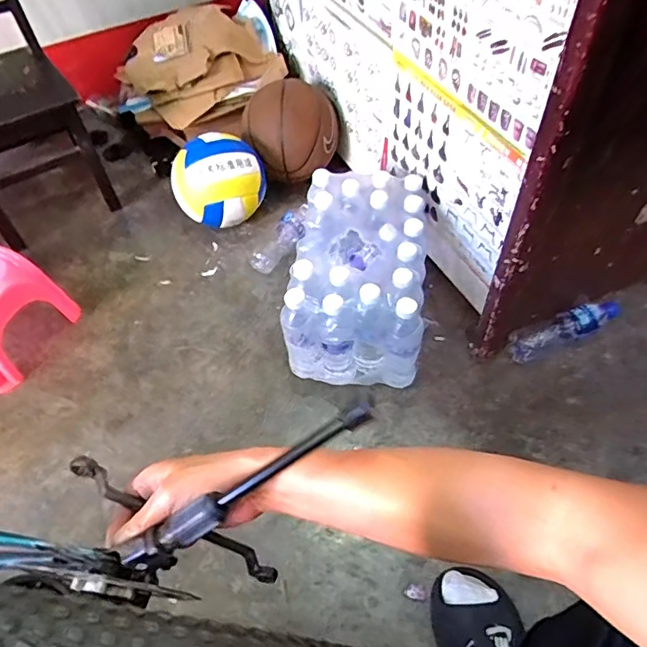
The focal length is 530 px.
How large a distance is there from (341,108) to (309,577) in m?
0.994

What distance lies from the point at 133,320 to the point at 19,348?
23.8 centimetres

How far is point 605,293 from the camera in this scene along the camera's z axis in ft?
3.568

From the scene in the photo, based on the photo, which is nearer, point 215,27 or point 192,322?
point 192,322

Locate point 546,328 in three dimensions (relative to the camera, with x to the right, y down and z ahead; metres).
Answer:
(0.418, 0.009, 0.983)

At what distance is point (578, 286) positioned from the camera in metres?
1.061

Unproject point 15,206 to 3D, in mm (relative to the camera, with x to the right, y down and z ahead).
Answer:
(-779, -297, 1330)

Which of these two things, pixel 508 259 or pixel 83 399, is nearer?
pixel 508 259

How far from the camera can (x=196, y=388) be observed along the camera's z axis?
1.013 meters

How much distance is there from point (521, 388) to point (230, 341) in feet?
1.873

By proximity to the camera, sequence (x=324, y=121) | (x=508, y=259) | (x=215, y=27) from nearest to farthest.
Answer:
(x=508, y=259)
(x=324, y=121)
(x=215, y=27)

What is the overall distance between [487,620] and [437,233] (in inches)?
27.05

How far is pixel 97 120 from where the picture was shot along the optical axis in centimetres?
153.2

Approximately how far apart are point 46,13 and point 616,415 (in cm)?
166.3

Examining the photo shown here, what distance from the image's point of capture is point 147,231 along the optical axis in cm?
127.0

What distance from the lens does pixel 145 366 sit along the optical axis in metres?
1.045

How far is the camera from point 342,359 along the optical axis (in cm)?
95.0

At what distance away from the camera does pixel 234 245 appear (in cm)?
123.9

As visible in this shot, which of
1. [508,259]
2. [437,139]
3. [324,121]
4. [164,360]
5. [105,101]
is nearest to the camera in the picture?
[508,259]

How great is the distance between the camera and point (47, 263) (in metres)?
1.227

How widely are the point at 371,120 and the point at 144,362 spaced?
700 mm

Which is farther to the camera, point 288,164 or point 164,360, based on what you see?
point 288,164

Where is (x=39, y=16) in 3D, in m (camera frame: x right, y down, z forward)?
(-0.758, -0.819, 1.401)
